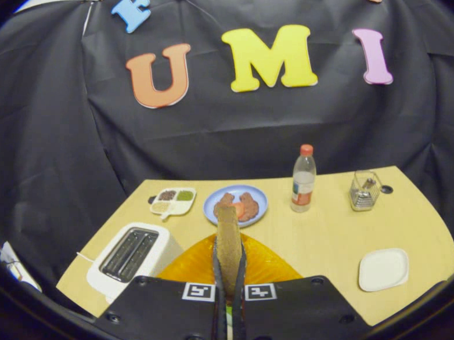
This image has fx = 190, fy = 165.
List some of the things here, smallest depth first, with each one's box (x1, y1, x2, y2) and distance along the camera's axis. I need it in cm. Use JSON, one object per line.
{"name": "white toaster", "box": [87, 222, 183, 303], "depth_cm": 26.4}
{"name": "clear plastic bottle", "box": [291, 144, 316, 212], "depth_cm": 45.5}
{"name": "brown meat piece", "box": [239, 192, 259, 222], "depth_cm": 55.3}
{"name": "blue plate", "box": [203, 185, 268, 228], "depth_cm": 60.5}
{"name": "yellow letter M", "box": [222, 24, 318, 92], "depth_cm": 62.9}
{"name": "orange letter U", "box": [126, 44, 190, 108], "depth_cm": 77.2}

